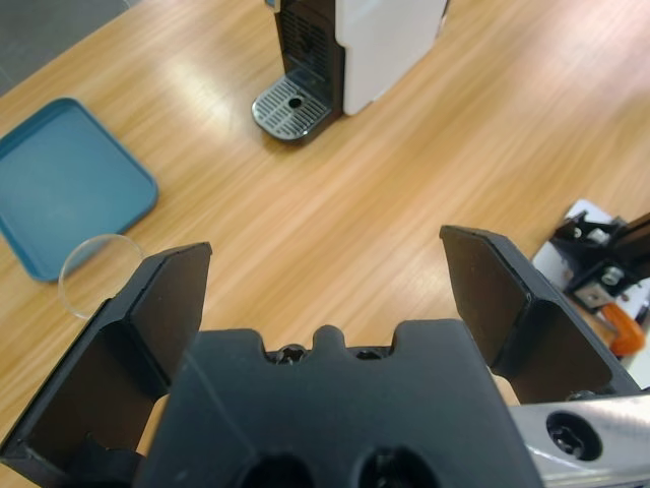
Distance from camera: which is greater, the tray at <64, 183> or the point at <335, 32>?
Options: the tray at <64, 183> | the point at <335, 32>
Answer: the tray at <64, 183>
farther from camera: the point at <444, 90> or the point at <430, 275>?
Options: the point at <430, 275> | the point at <444, 90>
Answer: the point at <444, 90>
The tray at <64, 183> to the point at <330, 284>, how far?
Options: 17.7 centimeters | 8.9 centimeters | 70.3 centimeters | 35.3 centimeters
Answer: 35.3 centimeters
Give me the depth of the point at <529, 28>.
Options: 25.2 centimeters | 14.7 centimeters | 43.3 centimeters | 74.5 centimeters
Answer: 43.3 centimeters
Quick one: depth of the point at <330, 284>?
Options: 116.6 centimeters | 32.2 centimeters | 61.3 centimeters | 221.8 centimeters
Answer: 32.2 centimeters
Which is farther out, the point at <474, 249> or the point at <449, 206>?
Options: the point at <474, 249> | the point at <449, 206>
Answer: the point at <449, 206>
Distance of the point at <430, 275> relative to the point at <529, 28>?
Options: 28.0 centimeters | 41.8 centimeters | 62.7 centimeters
Answer: 41.8 centimeters
Kindly provide the distance between the point at <444, 90> and the point at <474, 249>.
Options: 11.8 centimeters | 21.3 centimeters | 69.9 centimeters | 38.6 centimeters
Answer: 38.6 centimeters
